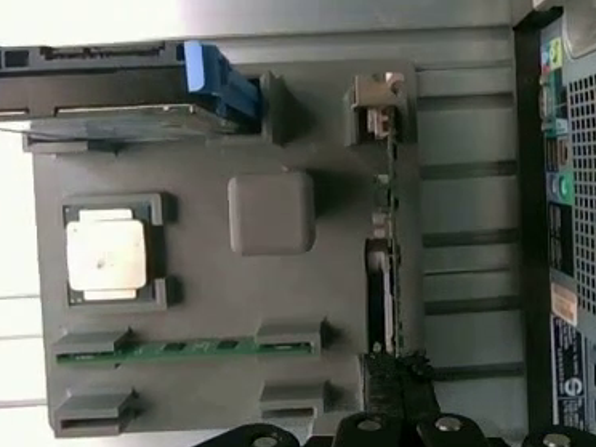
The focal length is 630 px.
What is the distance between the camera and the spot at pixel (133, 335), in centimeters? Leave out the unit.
37.5

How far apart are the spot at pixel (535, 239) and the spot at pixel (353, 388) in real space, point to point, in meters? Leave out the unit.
0.134

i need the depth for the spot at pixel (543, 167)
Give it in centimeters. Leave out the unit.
33.7

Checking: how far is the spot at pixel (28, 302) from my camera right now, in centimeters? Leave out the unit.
38.6

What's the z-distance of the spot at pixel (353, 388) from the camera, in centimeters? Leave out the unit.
36.7

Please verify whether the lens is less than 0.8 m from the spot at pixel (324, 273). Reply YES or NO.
YES

